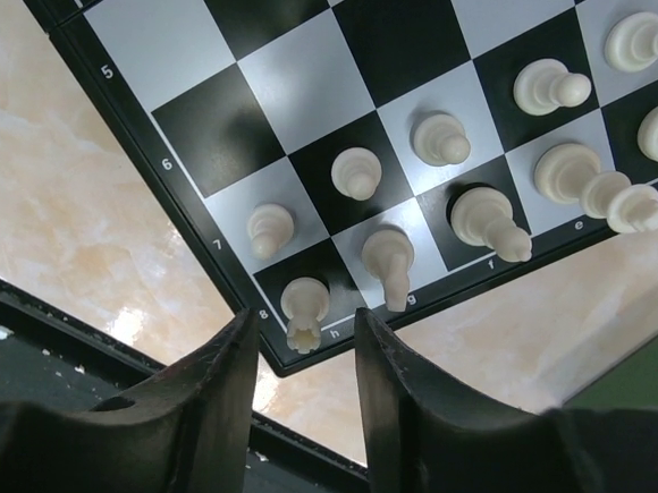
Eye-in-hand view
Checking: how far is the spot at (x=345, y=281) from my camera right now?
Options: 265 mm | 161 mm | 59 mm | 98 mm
161 mm
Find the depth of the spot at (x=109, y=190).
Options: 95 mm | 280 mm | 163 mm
163 mm
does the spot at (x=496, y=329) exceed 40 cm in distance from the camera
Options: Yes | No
No
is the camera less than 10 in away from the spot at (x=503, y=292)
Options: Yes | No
Yes
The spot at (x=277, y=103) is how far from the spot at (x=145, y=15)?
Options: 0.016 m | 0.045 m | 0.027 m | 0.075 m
0.045 m
